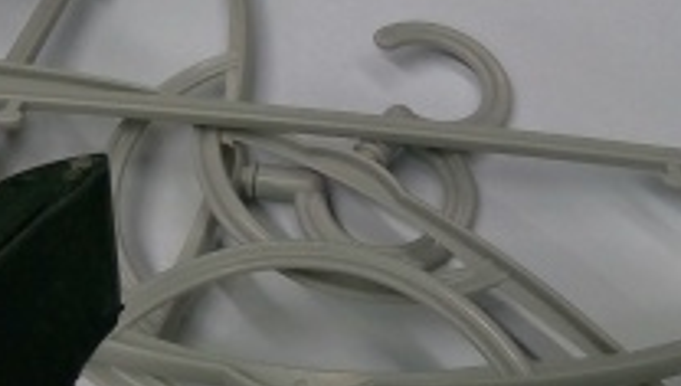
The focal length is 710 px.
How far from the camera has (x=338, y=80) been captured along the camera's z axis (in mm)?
297

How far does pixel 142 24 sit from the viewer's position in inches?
12.78

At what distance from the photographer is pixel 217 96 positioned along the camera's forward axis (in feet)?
0.96

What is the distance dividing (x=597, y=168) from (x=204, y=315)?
151 millimetres

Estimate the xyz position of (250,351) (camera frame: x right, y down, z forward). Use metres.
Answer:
(-0.028, 0.050, 0.236)

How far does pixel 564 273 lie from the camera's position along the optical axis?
0.790 ft

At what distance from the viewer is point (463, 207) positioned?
253mm

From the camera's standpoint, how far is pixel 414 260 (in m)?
0.24

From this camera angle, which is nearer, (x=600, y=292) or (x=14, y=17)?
(x=600, y=292)

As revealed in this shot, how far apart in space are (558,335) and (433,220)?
0.180ft

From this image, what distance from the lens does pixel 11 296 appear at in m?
0.07

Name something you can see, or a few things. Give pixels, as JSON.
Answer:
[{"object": "hangers", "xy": [319, 122]}]

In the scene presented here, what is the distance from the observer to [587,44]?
11.75 inches

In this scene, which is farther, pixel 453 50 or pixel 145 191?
pixel 453 50

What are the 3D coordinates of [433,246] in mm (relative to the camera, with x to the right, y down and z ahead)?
(33, 18, 247)

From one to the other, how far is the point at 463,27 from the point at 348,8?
54 millimetres

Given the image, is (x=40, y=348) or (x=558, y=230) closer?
(x=40, y=348)

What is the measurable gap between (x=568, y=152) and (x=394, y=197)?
0.07 m
